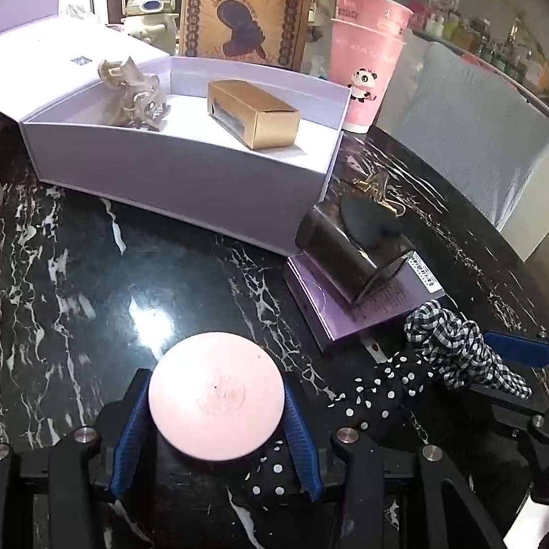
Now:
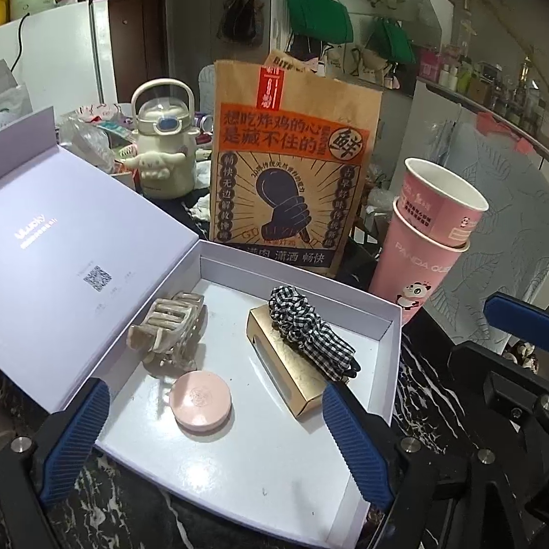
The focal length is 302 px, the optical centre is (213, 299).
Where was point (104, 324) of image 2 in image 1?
[81, 79]
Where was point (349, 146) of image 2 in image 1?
out of view
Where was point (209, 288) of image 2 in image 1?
[177, 97]
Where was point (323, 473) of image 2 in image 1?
hidden
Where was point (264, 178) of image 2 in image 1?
[223, 7]
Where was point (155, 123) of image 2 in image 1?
[141, 5]
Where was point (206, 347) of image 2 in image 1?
[168, 122]
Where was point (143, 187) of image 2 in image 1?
hidden
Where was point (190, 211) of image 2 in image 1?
hidden
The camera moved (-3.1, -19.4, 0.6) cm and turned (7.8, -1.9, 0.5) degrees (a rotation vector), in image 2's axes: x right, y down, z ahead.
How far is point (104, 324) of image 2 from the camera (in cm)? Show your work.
In image 1: (81, 79)
Lens distortion: too large to triangulate
Depth ≈ 23.0 cm
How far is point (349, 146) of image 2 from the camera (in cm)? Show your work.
In image 1: out of view, so can't triangulate
Depth ≈ 22.8 cm
